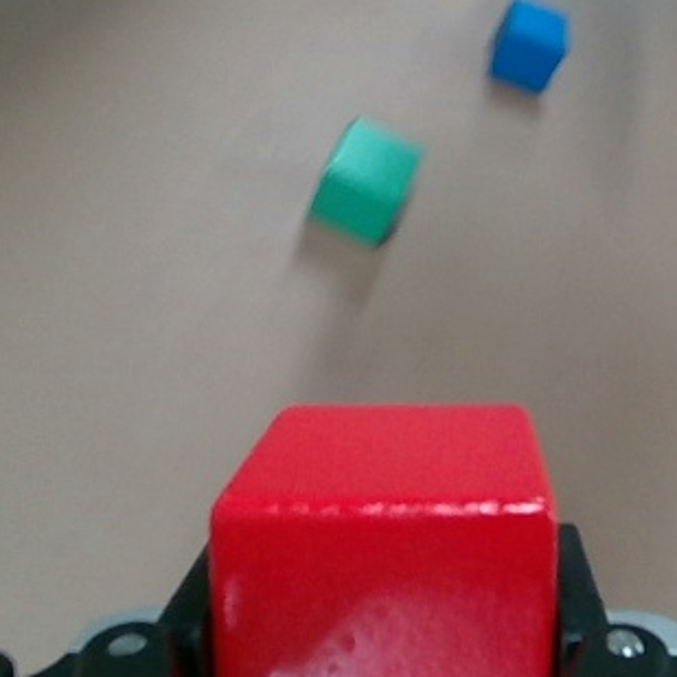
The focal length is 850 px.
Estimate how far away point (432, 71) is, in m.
0.674
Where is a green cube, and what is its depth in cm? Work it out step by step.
Position in the image: (366, 180)
Edges: (345, 230), (390, 133)
Apparent size = sqrt((390 - 345)^2 + (230 - 133)^2) = 107 px
Physical size: about 6.9 cm
Distance from the camera = focal length * physical size / apparent size = 850 * 6.9 / 107 = 54.8 cm
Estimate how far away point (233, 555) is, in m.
0.123
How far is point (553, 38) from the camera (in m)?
0.682
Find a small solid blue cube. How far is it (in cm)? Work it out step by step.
Position in the image: (526, 51)
Edges: (514, 84), (546, 7)
Apparent size = sqrt((546 - 514)^2 + (84 - 7)^2) = 83 px
Physical size: about 6.8 cm
Distance from the camera = focal length * physical size / apparent size = 850 * 6.8 / 83 = 69.6 cm
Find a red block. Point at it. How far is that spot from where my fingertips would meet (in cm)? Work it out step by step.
Where the fingertips would meet: pixel (396, 567), depth: about 16.4 cm
Red block: pixel (386, 537), depth: about 12.5 cm
Forward = object depth - fingertip depth = 12.5 - 16.4 = -3.9 cm
Right of the fingertips: about 0.1 cm
Down from the fingertips: about -1.9 cm
Straight-line distance = sqrt(forward^2 + right^2 + down^2) = sqrt((-3.9)^2 + 0.1^2 + (-1.9)^2) = 4.3 cm
